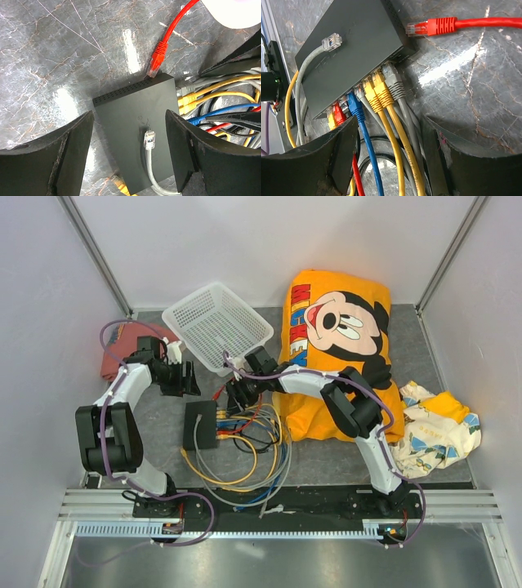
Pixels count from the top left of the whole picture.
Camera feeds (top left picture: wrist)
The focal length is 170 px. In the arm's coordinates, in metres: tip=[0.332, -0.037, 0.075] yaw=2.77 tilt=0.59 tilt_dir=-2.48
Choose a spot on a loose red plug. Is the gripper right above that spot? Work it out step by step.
Loose red plug: at (158, 60)
Going straight down, the gripper lands at: (115, 95)
Error right in the picture ~ 0.058 m
Error up in the picture ~ 0.033 m
Picture right, in the arm's axes = (cos(yaw), sin(yaw)) = (cos(2.77), sin(2.77)) = (-0.932, 0.363)
Picture up, in the arm's axes = (-sin(yaw), cos(yaw)) = (-0.363, -0.932)
Move = error right * picture right + error up * picture up = 0.058 * (-0.932, 0.363) + 0.033 * (-0.363, -0.932) = (-0.066, -0.010) m
Target = tip + move = (0.332, -0.037) + (-0.066, -0.010) = (0.266, -0.047) m
Length of the move = sqrt((-0.066)**2 + (-0.010)**2) = 0.067 m
Lined up (within 0.02 m)? 0.067 >= 0.02, so no
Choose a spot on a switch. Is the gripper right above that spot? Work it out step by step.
Switch: at (132, 118)
Going straight down, the gripper lands at: (115, 95)
Error right in the picture ~ 0.018 m
Error up in the picture ~ -0.030 m
Picture right, in the arm's axes = (cos(yaw), sin(yaw)) = (cos(2.77), sin(2.77)) = (-0.932, 0.363)
Picture up, in the arm's axes = (-sin(yaw), cos(yaw)) = (-0.363, -0.932)
Move = error right * picture right + error up * picture up = 0.018 * (-0.932, 0.363) + (-0.030) * (-0.363, -0.932) = (-0.006, 0.034) m
Target = tip + move = (0.332, -0.037) + (-0.006, 0.034) = (0.326, -0.003) m
Length of the move = sqrt((-0.006)**2 + 0.034**2) = 0.035 m
Lined up (within 0.02 m)? 0.035 >= 0.02, so no
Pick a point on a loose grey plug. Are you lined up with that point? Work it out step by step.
Loose grey plug: at (149, 140)
Going straight down, the gripper lands at: (115, 95)
Error right in the picture ~ 0.036 m
Error up in the picture ~ -0.059 m
Picture right, in the arm's axes = (cos(yaw), sin(yaw)) = (cos(2.77), sin(2.77)) = (-0.932, 0.363)
Picture up, in the arm's axes = (-sin(yaw), cos(yaw)) = (-0.363, -0.932)
Move = error right * picture right + error up * picture up = 0.036 * (-0.932, 0.363) + (-0.059) * (-0.363, -0.932) = (-0.012, 0.068) m
Target = tip + move = (0.332, -0.037) + (-0.012, 0.068) = (0.320, 0.031) m
Length of the move = sqrt((-0.012)**2 + 0.068**2) = 0.069 m
Lined up (within 0.02 m)? 0.069 >= 0.02, so no
